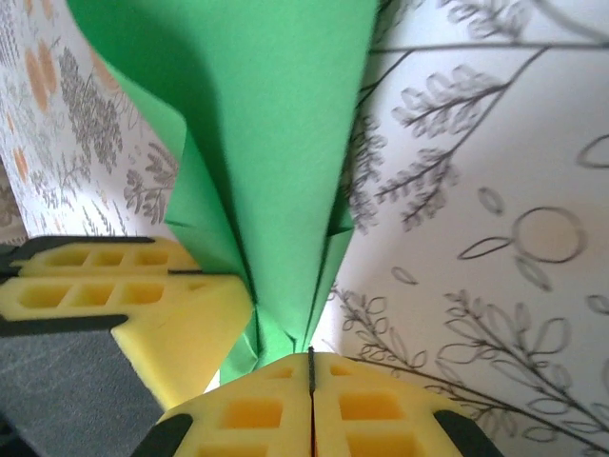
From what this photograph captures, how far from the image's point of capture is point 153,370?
91 millimetres

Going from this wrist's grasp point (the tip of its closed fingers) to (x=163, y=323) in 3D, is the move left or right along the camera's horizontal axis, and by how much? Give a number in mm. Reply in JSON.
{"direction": "left", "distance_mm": 37}

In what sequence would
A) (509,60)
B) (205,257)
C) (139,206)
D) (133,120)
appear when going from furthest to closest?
(139,206) → (133,120) → (205,257) → (509,60)

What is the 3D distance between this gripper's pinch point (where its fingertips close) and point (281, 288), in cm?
2.2

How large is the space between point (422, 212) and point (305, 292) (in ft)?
0.13

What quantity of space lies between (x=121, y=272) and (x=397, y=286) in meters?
0.08

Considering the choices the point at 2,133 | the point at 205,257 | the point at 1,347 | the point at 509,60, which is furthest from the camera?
the point at 2,133

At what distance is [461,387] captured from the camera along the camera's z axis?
74mm

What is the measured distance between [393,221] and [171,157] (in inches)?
3.75

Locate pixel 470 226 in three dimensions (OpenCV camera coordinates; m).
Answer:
(0.028, 0.000, 0.063)

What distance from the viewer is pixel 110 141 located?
7.07 inches

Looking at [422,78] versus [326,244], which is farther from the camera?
[326,244]

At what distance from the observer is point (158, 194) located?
0.508 ft

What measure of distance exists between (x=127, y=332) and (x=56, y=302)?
0.03 meters

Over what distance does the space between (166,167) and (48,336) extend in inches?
3.07

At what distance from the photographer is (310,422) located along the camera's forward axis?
6.1cm

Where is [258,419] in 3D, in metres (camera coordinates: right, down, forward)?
(-0.010, 0.037, 0.072)

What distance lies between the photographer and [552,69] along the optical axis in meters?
0.05

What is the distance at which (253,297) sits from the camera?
0.12 m

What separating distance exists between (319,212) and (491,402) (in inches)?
1.96

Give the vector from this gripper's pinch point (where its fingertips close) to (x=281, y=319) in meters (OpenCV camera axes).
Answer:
(-0.009, -0.010, 0.012)

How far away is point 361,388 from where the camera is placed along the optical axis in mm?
71

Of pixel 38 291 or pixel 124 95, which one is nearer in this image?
pixel 38 291

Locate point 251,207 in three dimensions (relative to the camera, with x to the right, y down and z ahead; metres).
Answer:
(-0.014, -0.005, 0.093)

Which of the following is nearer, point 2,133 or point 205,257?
point 205,257

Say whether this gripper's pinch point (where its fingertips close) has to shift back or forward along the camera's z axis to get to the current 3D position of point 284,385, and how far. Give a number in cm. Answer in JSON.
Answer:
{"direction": "back", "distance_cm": 2.1}

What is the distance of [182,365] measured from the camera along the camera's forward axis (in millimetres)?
97
